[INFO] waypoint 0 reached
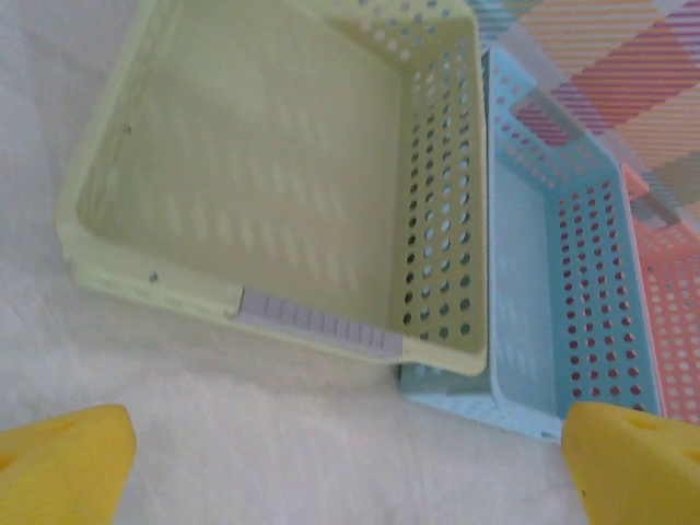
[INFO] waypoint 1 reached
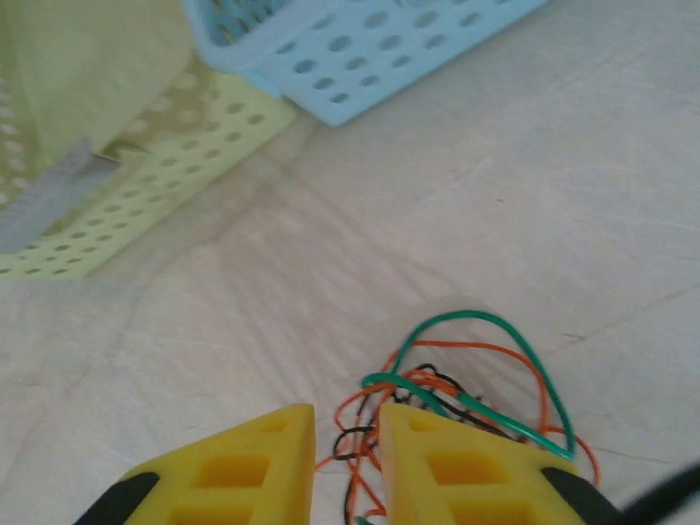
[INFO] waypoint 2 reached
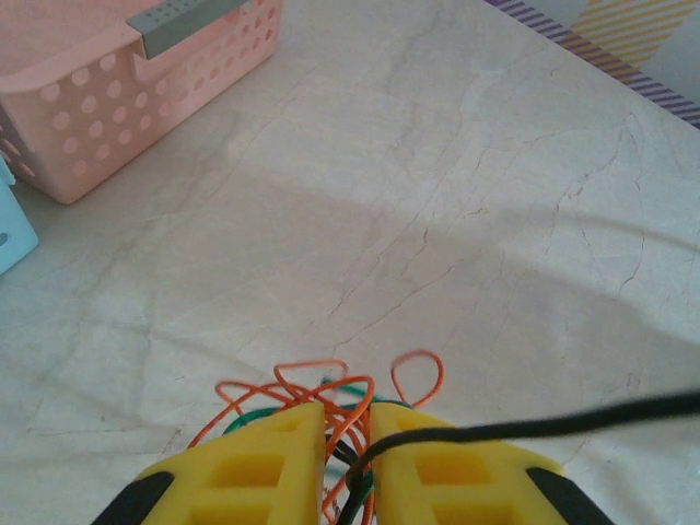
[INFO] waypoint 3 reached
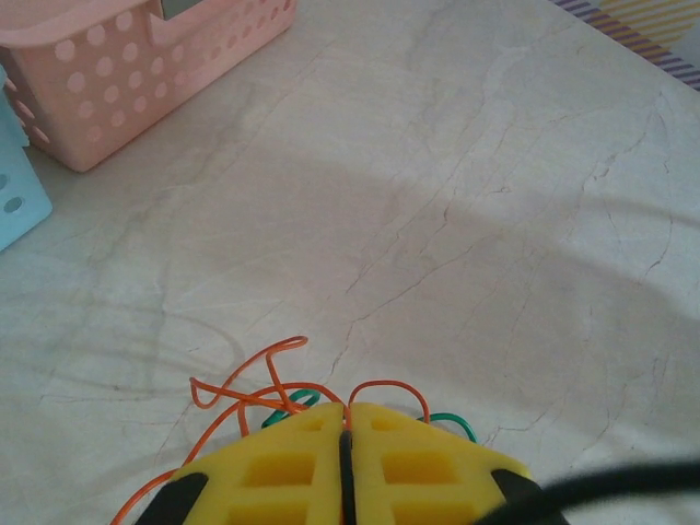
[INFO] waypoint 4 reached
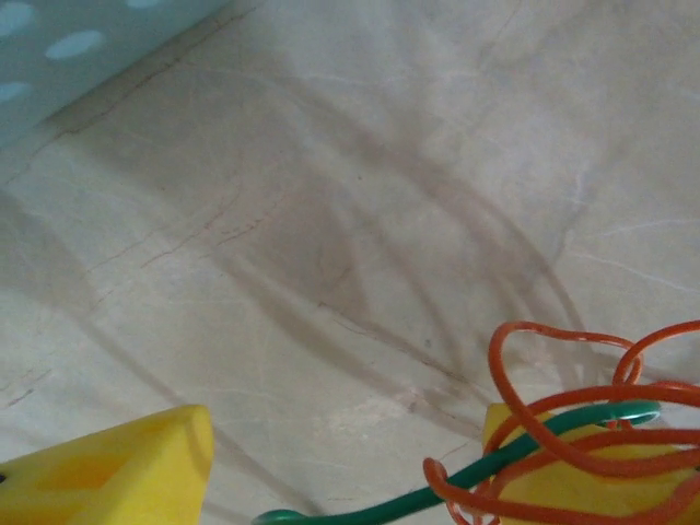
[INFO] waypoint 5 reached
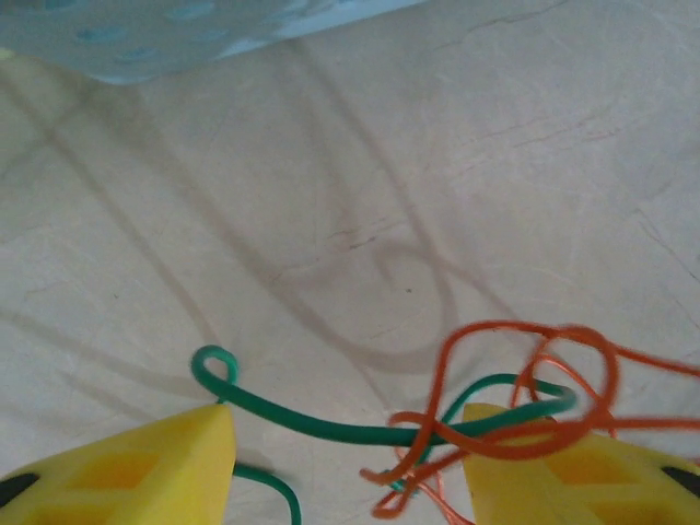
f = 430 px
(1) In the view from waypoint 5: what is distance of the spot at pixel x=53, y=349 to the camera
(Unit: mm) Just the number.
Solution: 119
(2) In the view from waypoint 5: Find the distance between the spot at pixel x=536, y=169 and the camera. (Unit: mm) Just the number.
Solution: 118
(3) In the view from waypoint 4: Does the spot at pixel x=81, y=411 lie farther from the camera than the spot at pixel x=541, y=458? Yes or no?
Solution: Yes
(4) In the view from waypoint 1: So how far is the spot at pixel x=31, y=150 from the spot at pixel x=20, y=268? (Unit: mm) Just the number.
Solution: 115
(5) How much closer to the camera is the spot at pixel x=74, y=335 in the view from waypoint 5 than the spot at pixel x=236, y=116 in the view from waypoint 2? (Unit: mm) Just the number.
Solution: 165
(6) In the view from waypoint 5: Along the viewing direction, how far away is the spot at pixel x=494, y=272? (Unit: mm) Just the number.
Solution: 124
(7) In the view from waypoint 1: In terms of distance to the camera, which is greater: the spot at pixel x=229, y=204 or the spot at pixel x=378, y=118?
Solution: spot at pixel x=229, y=204
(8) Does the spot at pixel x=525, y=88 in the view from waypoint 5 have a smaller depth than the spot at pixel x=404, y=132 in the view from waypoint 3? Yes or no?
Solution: Yes
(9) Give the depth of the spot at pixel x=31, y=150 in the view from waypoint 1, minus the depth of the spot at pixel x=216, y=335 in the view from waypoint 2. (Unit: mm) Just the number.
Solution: 93
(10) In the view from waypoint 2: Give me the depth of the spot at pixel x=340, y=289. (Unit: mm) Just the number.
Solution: 238
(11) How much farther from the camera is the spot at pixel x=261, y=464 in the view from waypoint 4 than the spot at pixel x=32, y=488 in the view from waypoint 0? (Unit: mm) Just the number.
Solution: 47
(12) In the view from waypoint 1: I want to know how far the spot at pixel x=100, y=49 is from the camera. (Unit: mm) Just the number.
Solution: 291
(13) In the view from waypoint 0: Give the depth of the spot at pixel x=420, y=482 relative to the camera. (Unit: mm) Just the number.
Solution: 282
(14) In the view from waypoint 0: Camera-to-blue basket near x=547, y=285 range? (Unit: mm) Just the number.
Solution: 440
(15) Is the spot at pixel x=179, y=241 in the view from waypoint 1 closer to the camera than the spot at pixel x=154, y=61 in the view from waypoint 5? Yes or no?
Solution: No
